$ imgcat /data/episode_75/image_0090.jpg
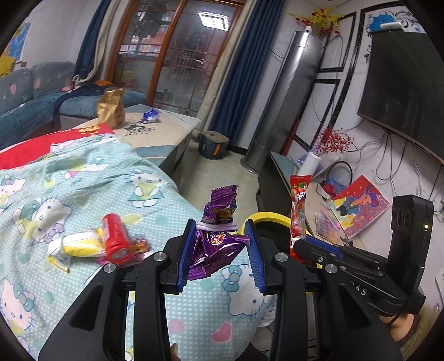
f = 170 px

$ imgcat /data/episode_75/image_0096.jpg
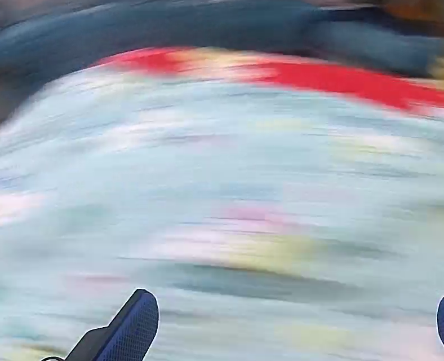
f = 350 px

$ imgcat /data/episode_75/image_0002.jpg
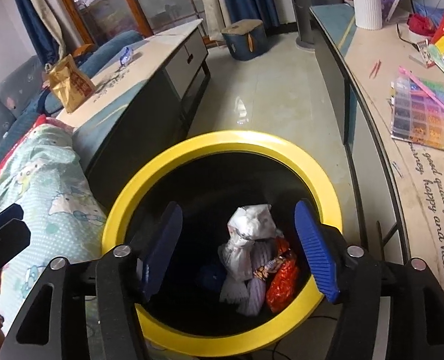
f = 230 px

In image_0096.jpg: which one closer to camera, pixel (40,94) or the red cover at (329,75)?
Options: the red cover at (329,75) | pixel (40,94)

pixel (40,94)

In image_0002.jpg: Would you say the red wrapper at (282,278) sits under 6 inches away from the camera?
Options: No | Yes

No

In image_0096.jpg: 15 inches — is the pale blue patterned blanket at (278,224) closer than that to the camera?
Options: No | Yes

Yes

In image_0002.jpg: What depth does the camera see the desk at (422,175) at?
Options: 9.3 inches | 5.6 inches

9.3 inches

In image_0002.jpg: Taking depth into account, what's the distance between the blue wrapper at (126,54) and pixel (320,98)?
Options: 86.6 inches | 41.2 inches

41.2 inches

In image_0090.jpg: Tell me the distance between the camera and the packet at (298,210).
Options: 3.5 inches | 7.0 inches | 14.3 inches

7.0 inches

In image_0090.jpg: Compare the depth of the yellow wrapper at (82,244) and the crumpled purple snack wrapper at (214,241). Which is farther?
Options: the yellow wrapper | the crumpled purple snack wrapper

the yellow wrapper

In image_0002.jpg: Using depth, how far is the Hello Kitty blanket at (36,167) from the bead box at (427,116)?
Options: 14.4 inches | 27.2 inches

27.2 inches

